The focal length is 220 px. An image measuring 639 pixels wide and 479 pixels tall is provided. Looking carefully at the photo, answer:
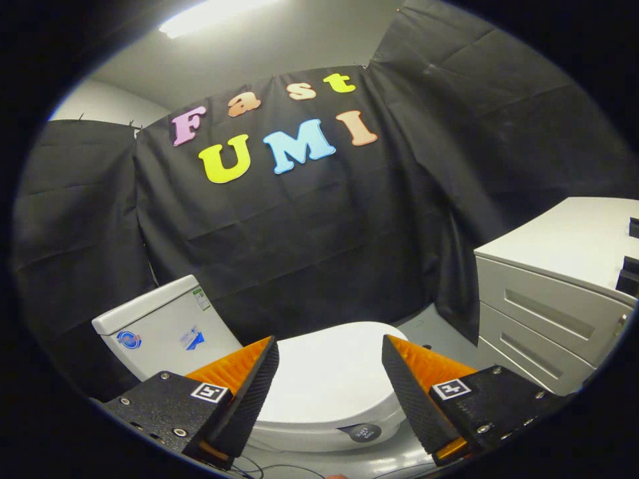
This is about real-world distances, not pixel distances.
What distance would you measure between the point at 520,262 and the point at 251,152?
1.369 meters

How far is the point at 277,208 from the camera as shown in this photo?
1176 millimetres

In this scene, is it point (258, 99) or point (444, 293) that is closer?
point (444, 293)

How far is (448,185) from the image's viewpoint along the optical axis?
93.0 centimetres

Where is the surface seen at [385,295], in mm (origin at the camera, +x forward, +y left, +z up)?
(1207, -384, -375)

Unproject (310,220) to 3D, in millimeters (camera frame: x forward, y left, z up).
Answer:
(1184, 50, 119)

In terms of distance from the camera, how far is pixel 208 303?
53.9 centimetres

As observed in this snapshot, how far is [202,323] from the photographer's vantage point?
0.473 meters

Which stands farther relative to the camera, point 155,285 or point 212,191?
point 212,191

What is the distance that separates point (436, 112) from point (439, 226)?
2.426 ft

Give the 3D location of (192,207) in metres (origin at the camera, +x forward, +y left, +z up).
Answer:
(1.086, 0.724, 0.212)

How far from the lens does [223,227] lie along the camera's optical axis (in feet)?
3.686

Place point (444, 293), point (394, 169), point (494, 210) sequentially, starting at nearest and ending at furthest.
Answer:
point (494, 210) → point (444, 293) → point (394, 169)

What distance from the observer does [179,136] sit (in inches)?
43.77

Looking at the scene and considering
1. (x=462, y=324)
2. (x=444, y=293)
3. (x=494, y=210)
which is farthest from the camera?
(x=444, y=293)

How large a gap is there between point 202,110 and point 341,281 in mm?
1694

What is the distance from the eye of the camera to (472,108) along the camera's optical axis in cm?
60.3

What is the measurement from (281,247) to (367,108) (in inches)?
46.97

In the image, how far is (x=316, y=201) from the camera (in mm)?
1192

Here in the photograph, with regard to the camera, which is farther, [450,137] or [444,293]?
[444,293]

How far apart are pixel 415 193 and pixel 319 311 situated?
0.952 meters

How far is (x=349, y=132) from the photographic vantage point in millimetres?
1214

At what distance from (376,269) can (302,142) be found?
974 millimetres
